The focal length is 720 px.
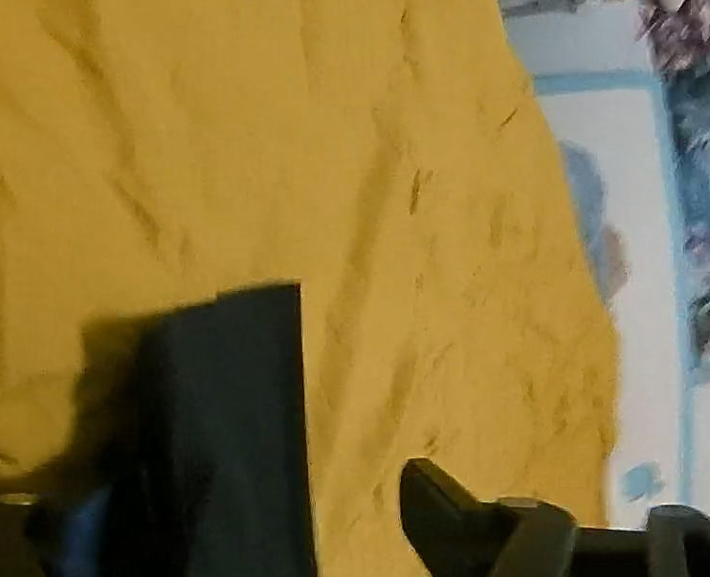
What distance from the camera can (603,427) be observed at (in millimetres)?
1489

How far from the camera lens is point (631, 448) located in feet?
5.977

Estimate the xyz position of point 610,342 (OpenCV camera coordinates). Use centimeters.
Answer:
(58.1, 11.8, 152.1)

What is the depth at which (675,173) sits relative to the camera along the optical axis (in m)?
1.815

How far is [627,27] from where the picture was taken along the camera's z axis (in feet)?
6.027

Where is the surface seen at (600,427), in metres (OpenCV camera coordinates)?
(0.549, 0.302, 1.480)

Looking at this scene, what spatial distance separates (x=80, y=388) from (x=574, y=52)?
78.06 inches

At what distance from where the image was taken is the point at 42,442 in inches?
6.35

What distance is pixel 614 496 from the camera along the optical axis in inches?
71.86

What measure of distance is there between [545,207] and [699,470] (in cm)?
113.0

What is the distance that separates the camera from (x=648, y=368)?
71.54 inches

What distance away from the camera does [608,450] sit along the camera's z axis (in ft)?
4.992

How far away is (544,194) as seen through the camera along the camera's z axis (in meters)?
1.170

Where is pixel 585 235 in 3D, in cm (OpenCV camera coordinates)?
(48.2, -10.9, 141.9)
